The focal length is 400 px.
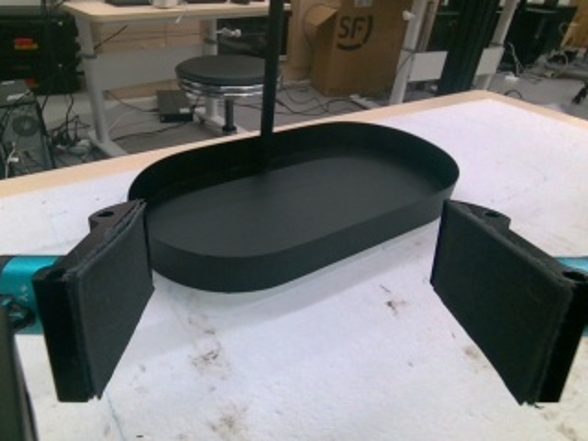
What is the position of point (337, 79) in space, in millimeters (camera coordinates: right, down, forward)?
(284, -950, 2719)

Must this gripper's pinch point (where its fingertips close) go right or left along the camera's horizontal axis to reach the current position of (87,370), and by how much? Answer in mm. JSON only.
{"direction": "left", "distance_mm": 36}

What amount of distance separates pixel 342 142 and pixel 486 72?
2.303m

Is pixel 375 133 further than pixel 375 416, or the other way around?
pixel 375 133

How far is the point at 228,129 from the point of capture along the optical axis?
4.231ft

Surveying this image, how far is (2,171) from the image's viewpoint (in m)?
1.202

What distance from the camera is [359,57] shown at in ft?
8.798

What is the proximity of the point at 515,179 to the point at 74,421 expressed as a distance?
17.59 inches

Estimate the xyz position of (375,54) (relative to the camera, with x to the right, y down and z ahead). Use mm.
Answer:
(537, -1109, 2703)

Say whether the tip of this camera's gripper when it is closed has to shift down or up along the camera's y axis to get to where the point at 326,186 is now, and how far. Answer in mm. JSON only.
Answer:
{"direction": "up", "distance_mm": 38}

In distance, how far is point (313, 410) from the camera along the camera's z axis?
193 millimetres

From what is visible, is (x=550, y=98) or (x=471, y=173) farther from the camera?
(x=550, y=98)

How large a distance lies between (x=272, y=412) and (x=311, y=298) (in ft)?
0.264

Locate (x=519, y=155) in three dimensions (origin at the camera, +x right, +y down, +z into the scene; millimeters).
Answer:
(267, -78, 500)

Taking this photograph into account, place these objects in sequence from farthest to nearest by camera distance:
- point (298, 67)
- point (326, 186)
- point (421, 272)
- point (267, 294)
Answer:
point (298, 67)
point (326, 186)
point (421, 272)
point (267, 294)

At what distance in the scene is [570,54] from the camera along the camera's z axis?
12.481ft

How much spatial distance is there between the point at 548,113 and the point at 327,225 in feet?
1.752

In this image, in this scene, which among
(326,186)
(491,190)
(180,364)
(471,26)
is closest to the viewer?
(180,364)

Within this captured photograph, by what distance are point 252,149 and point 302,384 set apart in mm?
234

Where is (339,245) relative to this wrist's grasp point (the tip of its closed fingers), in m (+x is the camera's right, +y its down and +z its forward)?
(0.030, 0.011, 0.164)

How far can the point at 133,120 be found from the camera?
2.022m

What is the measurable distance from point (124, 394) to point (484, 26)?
152.6cm

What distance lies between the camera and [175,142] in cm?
182.5

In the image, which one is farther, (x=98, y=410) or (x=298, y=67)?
(x=298, y=67)

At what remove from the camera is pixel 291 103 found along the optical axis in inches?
99.77

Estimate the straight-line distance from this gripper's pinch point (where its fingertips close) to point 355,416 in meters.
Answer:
0.122

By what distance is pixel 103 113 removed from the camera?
5.186 feet
